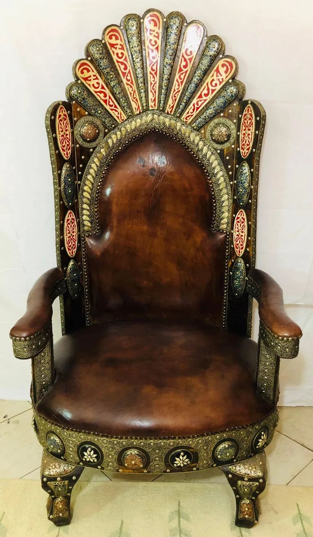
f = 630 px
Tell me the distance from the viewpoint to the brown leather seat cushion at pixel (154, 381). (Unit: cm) approximately 170.4 centimeters
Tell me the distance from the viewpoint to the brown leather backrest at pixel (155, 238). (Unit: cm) approximately 197.9 centimeters
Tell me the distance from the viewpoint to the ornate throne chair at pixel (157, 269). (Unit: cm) approximately 199.6 centimeters
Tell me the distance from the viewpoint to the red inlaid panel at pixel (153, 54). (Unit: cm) approximately 184.7 centimeters
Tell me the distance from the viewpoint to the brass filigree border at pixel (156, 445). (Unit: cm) approximately 165.3 centimeters
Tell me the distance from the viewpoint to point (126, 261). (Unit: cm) approximately 199.1 centimeters
